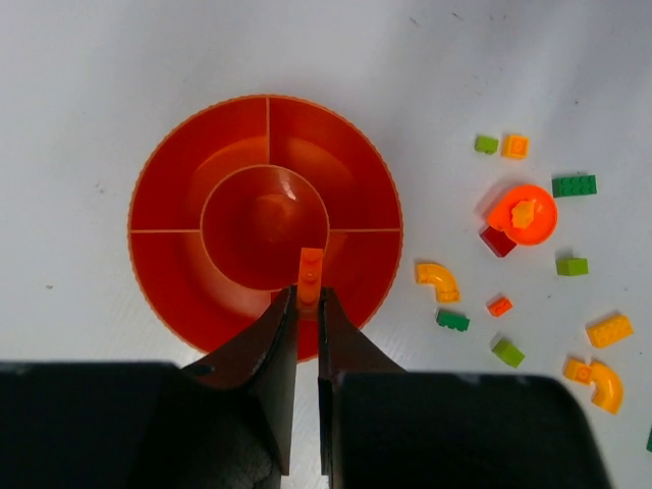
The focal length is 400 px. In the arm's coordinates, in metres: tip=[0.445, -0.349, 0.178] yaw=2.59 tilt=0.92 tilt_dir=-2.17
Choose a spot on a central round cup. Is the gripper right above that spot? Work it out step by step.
Central round cup: at (263, 214)
Where the gripper would land: (308, 294)
Error right in the image ≈ -0.031 m
Error up in the image ≈ 0.044 m
Image right, in the arm's axes = (cos(yaw), sin(yaw)) = (cos(2.59), sin(2.59)) = (-0.852, 0.524)
Image up, in the arm's axes = (-sin(yaw), cos(yaw)) = (-0.524, -0.852)
Move = error right * image right + error up * image up = -0.031 * (-0.852, 0.524) + 0.044 * (-0.524, -0.852) = (0.003, -0.054) m
New position = tip + move = (0.445, -0.349) + (0.003, -0.054) = (0.448, -0.403) m
Distance to move = sqrt(0.003^2 + (-0.054)^2) = 0.054 m
Lined up (within 0.02 m)? 0.054 >= 0.02, so no
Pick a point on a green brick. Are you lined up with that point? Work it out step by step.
Green brick: at (503, 350)
Where the gripper would land: (308, 294)
Error right in the image ≈ 0.154 m
Error up in the image ≈ -0.056 m
Image right, in the arm's axes = (cos(yaw), sin(yaw)) = (cos(2.59), sin(2.59)) = (-0.852, 0.524)
Image up, in the arm's axes = (-sin(yaw), cos(yaw)) = (-0.524, -0.852)
Move = error right * image right + error up * image up = 0.154 * (-0.852, 0.524) + (-0.056) * (-0.524, -0.852) = (-0.102, 0.128) m
New position = tip + move = (0.445, -0.349) + (-0.102, 0.128) = (0.343, -0.221) m
Distance to move = sqrt((-0.102)^2 + 0.128^2) = 0.164 m
Lined up (within 0.02 m)? 0.164 >= 0.02, so no
